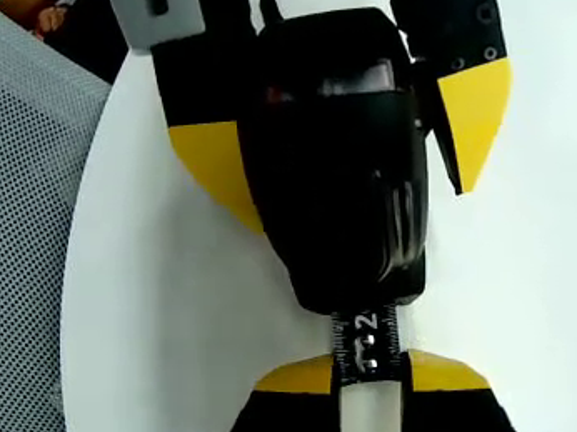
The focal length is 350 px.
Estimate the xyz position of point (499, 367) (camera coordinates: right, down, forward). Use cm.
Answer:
(7.6, 6.0, 10.8)

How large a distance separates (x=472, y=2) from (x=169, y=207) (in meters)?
0.161

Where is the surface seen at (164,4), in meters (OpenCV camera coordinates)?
(-0.034, -0.051, 0.073)

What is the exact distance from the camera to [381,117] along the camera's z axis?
0.071 meters

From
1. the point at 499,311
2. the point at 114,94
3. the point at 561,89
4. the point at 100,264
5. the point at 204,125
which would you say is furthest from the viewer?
the point at 114,94

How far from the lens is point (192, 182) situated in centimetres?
17.8

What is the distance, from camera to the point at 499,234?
0.411ft

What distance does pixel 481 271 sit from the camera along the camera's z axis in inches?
4.84

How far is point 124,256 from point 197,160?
10.7cm

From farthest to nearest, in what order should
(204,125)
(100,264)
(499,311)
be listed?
(100,264)
(499,311)
(204,125)

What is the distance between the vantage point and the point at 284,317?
0.140 m

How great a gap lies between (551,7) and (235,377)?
291mm

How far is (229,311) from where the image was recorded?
148 millimetres

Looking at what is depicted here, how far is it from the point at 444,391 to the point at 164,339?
0.409 feet

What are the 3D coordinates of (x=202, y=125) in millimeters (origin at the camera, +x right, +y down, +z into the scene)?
(-24, -23, 90)

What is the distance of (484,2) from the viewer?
0.062 m

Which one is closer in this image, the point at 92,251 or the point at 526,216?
the point at 526,216

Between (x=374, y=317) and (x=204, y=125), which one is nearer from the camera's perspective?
(x=204, y=125)

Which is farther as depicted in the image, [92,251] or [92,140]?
[92,140]

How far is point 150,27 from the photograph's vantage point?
0.075 metres

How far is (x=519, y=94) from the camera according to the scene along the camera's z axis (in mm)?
144

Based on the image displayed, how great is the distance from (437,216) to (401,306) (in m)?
0.041
